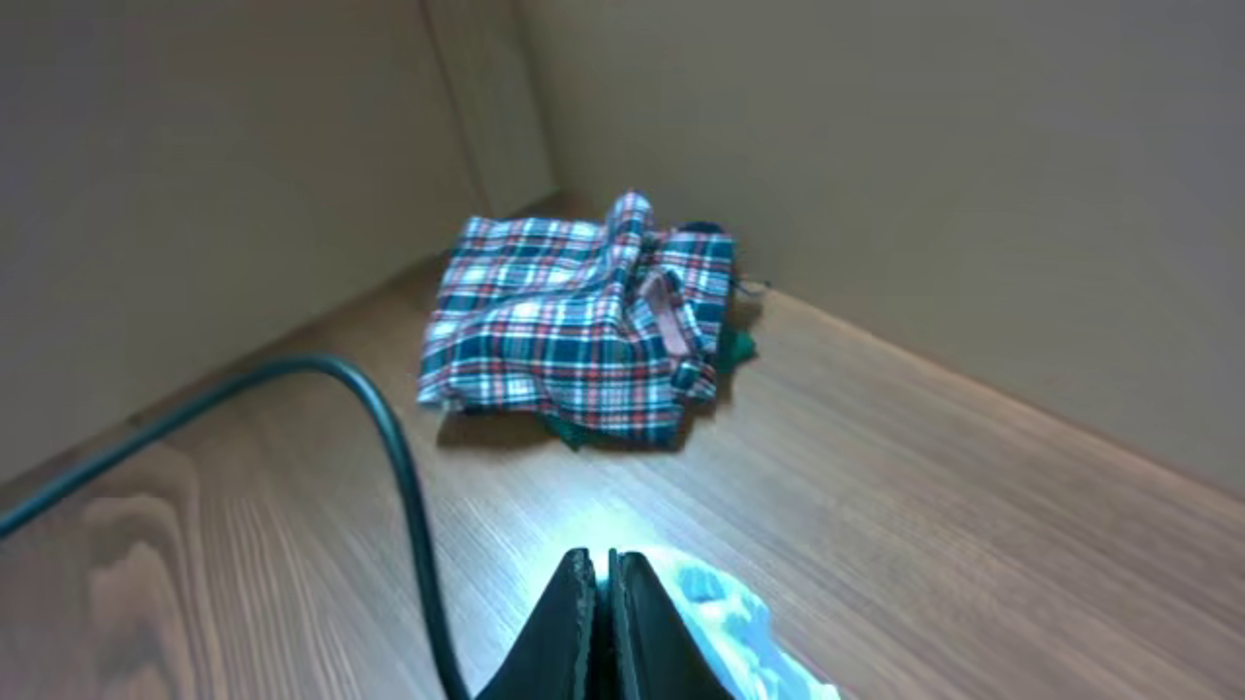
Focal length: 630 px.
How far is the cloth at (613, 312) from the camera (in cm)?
60.8
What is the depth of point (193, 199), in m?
0.651
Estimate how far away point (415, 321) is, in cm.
72.7
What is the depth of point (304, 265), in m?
0.748
